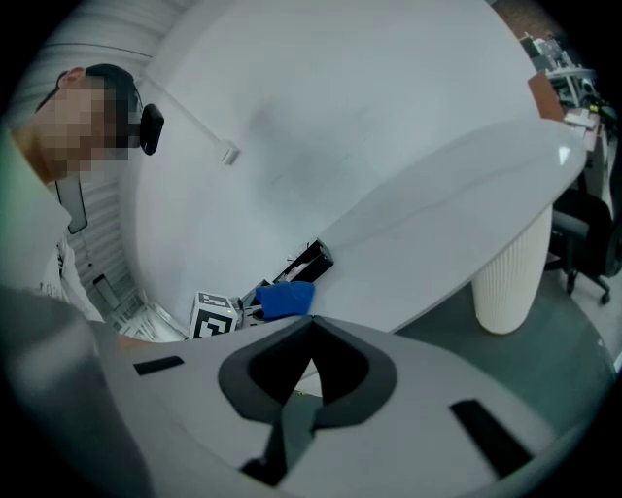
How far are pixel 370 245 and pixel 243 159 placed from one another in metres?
0.629

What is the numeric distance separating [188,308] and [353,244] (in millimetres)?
2144

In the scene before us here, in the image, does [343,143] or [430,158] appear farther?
[343,143]

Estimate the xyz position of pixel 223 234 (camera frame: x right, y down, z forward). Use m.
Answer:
(-0.515, -0.062, 0.775)

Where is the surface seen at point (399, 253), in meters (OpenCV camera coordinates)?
(0.150, 0.013, 0.230)

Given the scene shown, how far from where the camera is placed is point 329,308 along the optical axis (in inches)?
10.40

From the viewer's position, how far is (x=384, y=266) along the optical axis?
0.237 metres

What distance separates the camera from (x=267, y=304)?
27.8cm

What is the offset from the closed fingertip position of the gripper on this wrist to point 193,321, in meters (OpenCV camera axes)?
(-0.166, 0.058, 0.061)

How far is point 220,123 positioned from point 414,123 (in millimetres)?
817

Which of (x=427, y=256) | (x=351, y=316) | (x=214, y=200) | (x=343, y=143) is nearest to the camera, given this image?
(x=427, y=256)

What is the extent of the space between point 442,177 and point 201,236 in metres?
1.158

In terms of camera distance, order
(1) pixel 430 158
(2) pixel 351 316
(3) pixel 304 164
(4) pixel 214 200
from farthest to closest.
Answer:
(4) pixel 214 200 → (3) pixel 304 164 → (1) pixel 430 158 → (2) pixel 351 316

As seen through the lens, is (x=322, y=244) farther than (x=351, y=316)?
Yes

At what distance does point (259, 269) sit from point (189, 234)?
1.859ft

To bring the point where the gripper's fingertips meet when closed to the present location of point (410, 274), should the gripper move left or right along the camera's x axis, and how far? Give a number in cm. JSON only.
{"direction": "right", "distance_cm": 14.7}

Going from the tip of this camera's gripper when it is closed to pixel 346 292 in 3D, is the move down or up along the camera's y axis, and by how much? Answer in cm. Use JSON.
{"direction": "down", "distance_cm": 3.5}

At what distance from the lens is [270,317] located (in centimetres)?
26.9

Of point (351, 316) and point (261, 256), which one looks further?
point (261, 256)

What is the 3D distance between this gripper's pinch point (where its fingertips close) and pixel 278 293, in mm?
195

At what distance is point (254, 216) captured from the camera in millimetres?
689

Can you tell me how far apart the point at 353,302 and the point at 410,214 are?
0.713 feet

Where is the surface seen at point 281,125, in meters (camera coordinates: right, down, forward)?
(-0.121, -0.472, 0.480)

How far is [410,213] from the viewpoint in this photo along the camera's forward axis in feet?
0.911

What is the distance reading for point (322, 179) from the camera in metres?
0.563

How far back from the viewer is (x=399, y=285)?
187 mm

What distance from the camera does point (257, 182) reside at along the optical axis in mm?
606
